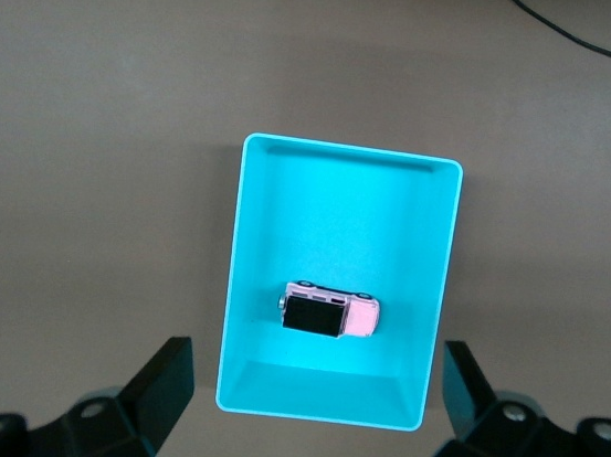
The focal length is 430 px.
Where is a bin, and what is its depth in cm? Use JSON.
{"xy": [347, 219], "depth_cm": 56.4}
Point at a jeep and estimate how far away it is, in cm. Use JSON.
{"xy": [330, 314], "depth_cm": 52.6}
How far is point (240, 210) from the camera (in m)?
0.460
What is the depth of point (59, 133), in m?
0.550
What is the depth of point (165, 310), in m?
0.570
